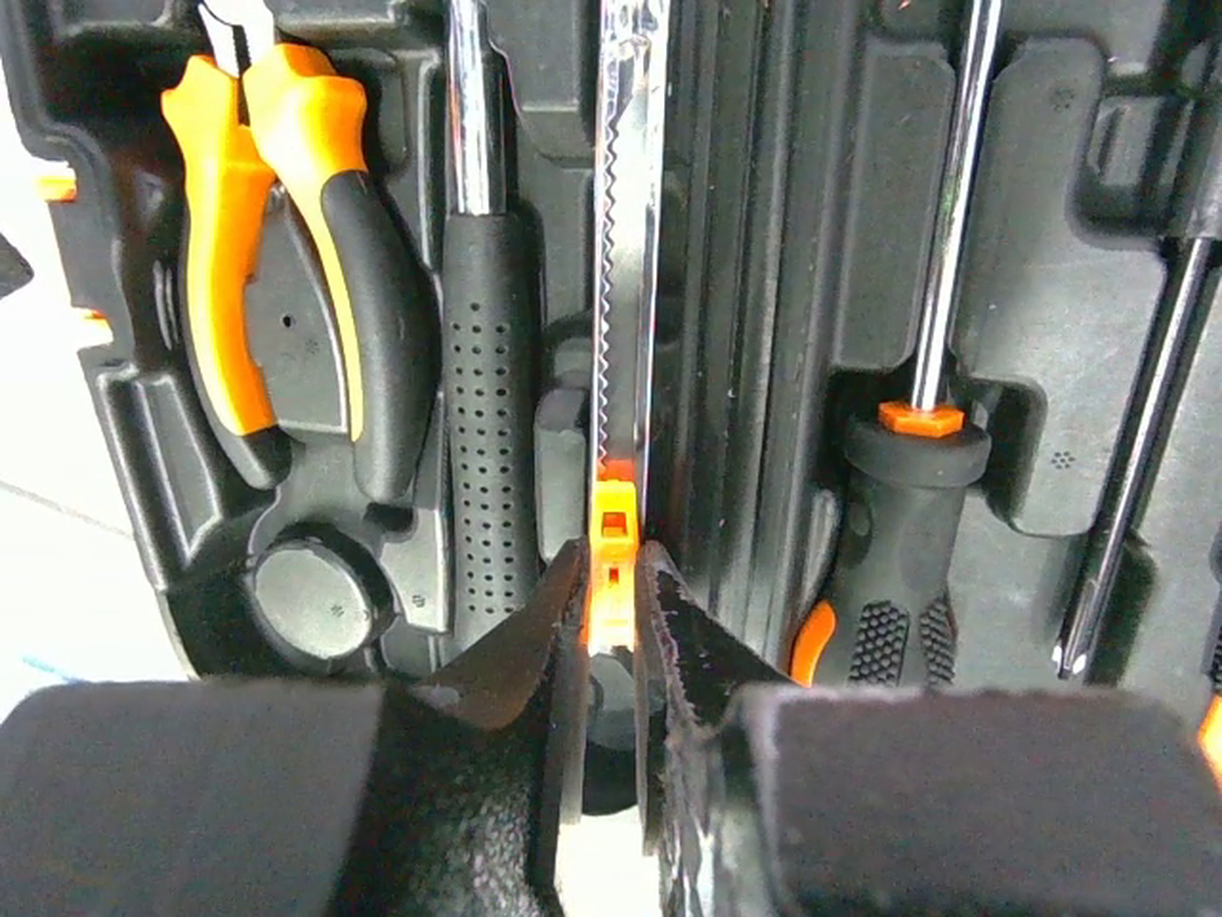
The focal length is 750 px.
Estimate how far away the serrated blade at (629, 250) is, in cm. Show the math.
Actual size: about 1.0 cm
Edges: (597, 249), (658, 252)
Apparent size = sqrt((658 - 597)^2 + (252 - 249)^2) = 61 px
Depth = focal length * actual size / apparent size = 750 * 1.0 / 61 = 12.3 cm
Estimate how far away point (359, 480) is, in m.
0.165
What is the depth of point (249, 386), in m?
0.173
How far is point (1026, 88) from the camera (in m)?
0.110
